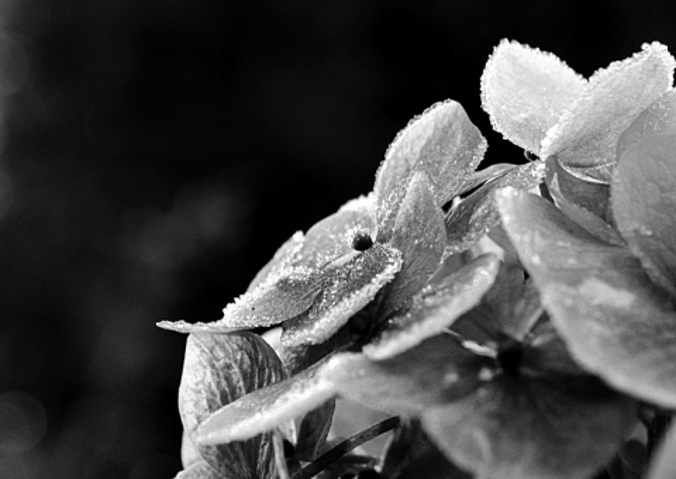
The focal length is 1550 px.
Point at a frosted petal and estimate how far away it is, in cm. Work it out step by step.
Pixel: (262, 303)
Opposite edges: (161, 327), (318, 282)
Size in pixels = sqrt((318 - 161)**2 + (327 - 282)**2) = 163 px
True size ~ 1.7 cm
Depth = focal length * true size / size in pixels = 1550 * 1.7 / 163 = 16.2 cm
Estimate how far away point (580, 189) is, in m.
0.158
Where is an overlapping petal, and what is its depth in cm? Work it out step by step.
Pixel: (527, 92)
Opposite edges: (523, 45), (531, 151)
Size in pixels = sqrt((531 - 523)**2 + (151 - 45)**2) = 106 px
True size ~ 1.2 cm
Depth = focal length * true size / size in pixels = 1550 * 1.2 / 106 = 17.5 cm
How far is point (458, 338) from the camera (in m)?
0.146
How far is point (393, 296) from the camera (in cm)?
15.2
